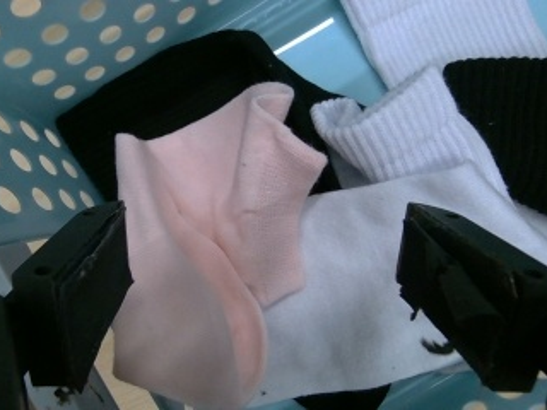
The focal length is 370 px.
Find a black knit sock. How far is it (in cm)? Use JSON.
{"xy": [523, 98], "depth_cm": 13.2}
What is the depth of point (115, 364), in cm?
11.1
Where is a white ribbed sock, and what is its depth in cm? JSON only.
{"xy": [411, 137], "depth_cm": 13.0}
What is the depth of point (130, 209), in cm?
13.1
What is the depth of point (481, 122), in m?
0.134
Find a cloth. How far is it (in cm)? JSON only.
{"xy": [416, 33], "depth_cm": 16.3}
